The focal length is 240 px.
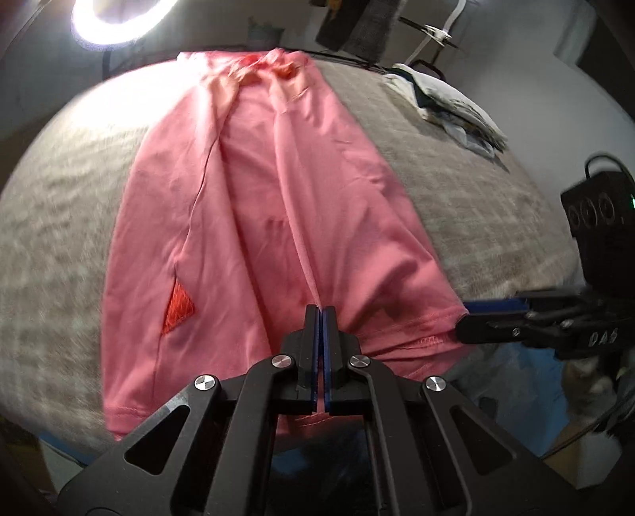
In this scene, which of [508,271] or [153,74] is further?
[153,74]

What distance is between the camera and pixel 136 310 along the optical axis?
10.9 centimetres

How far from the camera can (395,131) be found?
297mm

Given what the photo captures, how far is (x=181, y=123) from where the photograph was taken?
0.200m

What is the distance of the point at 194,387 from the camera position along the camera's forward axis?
0.060 m

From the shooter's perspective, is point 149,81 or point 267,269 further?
point 149,81

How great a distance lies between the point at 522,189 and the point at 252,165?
50.3cm

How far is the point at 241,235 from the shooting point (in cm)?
14.9

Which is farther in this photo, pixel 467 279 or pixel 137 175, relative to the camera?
pixel 467 279

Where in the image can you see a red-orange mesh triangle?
[179, 307]

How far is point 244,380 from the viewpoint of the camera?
6.9cm

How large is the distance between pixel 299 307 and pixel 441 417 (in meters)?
0.101

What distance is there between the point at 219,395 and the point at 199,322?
62 millimetres

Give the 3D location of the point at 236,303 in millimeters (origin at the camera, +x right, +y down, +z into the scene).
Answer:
(-43, 27, 122)

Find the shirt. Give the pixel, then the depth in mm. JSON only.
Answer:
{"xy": [278, 206], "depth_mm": 170}

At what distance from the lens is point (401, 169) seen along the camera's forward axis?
244 millimetres

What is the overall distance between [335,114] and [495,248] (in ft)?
0.781

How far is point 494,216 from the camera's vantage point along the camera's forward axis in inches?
9.60

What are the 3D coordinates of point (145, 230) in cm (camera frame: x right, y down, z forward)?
(-11.8, -1.5, 13.5)
